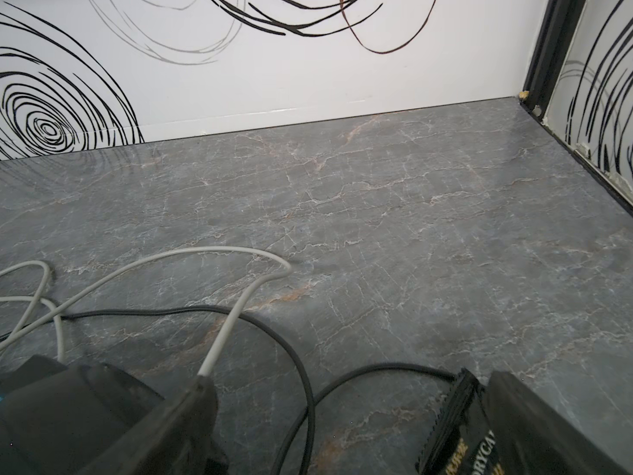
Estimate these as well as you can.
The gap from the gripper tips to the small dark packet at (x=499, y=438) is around 0.048 metres.
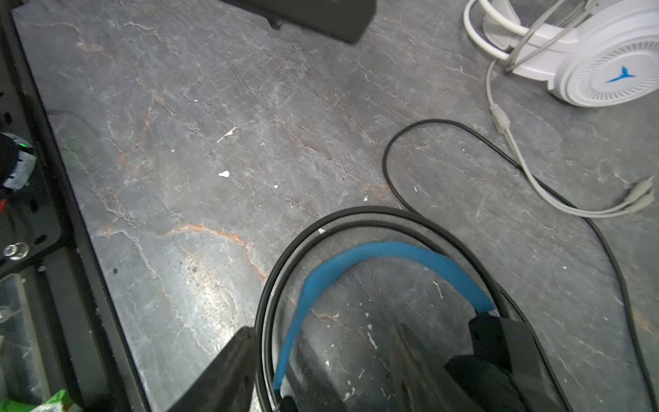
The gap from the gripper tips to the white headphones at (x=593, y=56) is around 0.332 metres.
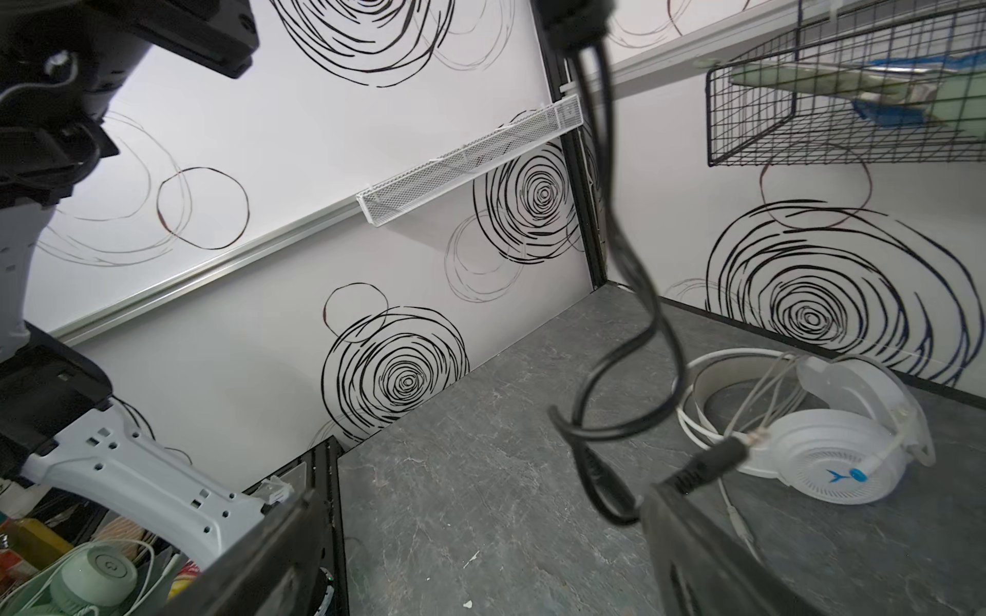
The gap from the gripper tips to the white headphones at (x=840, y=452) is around 0.401 metres.
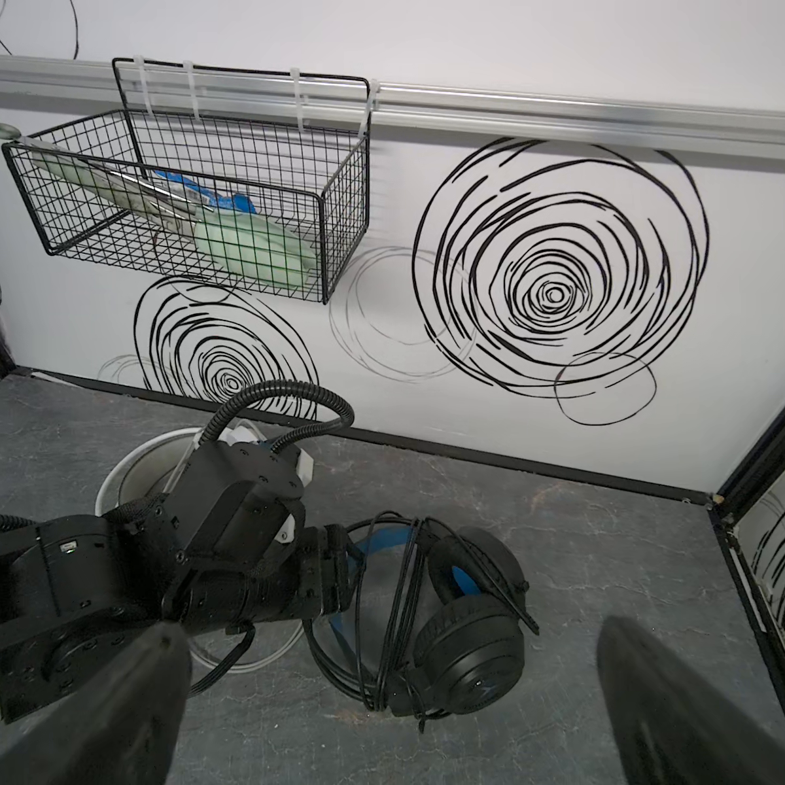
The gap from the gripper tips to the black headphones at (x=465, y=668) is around 0.259 metres.
